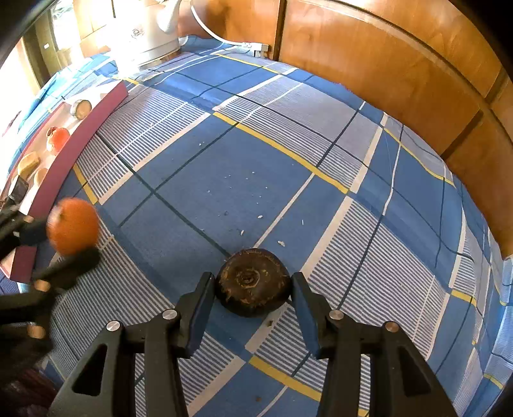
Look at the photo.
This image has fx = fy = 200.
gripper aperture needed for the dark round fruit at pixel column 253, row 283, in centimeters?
4.4
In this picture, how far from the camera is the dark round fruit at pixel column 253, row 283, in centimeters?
10.9
